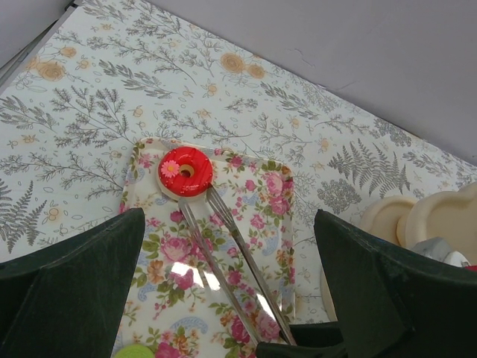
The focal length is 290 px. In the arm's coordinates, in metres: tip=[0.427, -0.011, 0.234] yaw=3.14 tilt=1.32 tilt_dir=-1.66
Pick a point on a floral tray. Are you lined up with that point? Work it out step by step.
Floral tray: pixel (177, 313)
Where the gripper would land if it went straight down: (174, 269)
Error right in the picture ≈ 0.007 m
Error up in the picture ≈ -0.045 m
Picture right, in the arm's axes = (cos(yaw), sin(yaw)) = (cos(3.14), sin(3.14)) = (-1.000, 0.002)
Picture up, in the arm's axes = (-sin(yaw), cos(yaw)) = (-0.002, -1.000)
Move = error right · picture right + error up · picture up = 0.007 · (-1.000, 0.002) + (-0.045) · (-0.002, -1.000) = (-0.007, 0.045) m
Goal = tip + move = (0.427, -0.011) + (-0.007, 0.045) = (0.420, 0.034) m
Length of the move = √((-0.007)² + 0.045²) = 0.046 m
Lined up (within 0.02 m)? 0.046 ≥ 0.02, so no
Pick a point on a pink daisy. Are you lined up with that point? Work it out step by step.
Pink daisy: pixel (169, 169)
Where the gripper would land if it went straight down: (174, 269)
Error right in the picture ≈ -0.019 m
Error up in the picture ≈ 0.106 m
Picture right, in the arm's axes = (cos(yaw), sin(yaw)) = (cos(3.14), sin(3.14)) = (-1.000, 0.002)
Picture up, in the arm's axes = (-sin(yaw), cos(yaw)) = (-0.002, -1.000)
Move = error right · picture right + error up · picture up = -0.019 · (-1.000, 0.002) + 0.106 · (-0.002, -1.000) = (0.019, -0.106) m
Goal = tip + move = (0.427, -0.011) + (0.019, -0.106) = (0.446, -0.117) m
Length of the move = √(0.019² + (-0.106)²) = 0.108 m
Lined up (within 0.02 m)? 0.108 ≥ 0.02, so no
